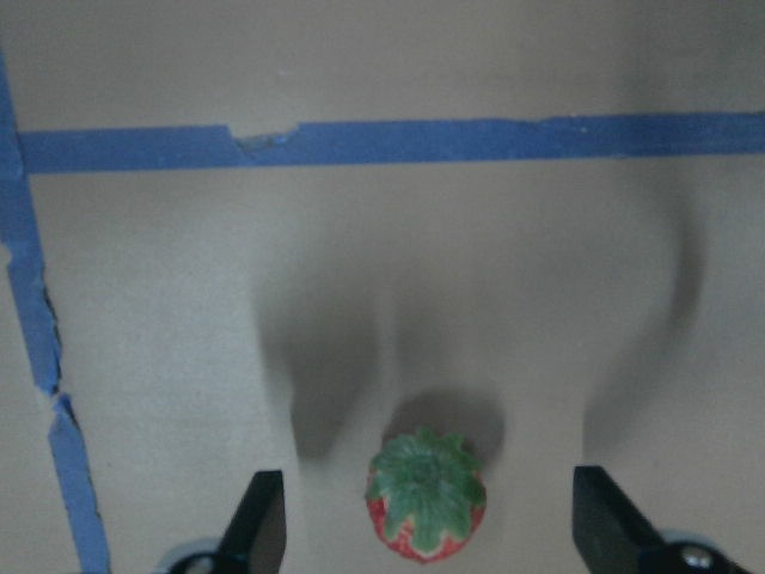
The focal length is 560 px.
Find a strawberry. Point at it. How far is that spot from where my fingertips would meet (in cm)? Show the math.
Where the fingertips would meet: pixel (426, 488), depth: about 16.0 cm
Strawberry: pixel (426, 493), depth: about 13.6 cm
Ahead = object depth - fingertip depth = 13.6 - 16.0 = -2.4 cm
Right of the fingertips: about -0.2 cm
Down from the fingertips: about -0.8 cm
Distance = sqrt(ahead^2 + right^2 + down^2) = sqrt((-2.4)^2 + (-0.2)^2 + (-0.8)^2) = 2.5 cm
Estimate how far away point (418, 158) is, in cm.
13.3
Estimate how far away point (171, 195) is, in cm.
13.4
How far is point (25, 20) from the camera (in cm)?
12.1
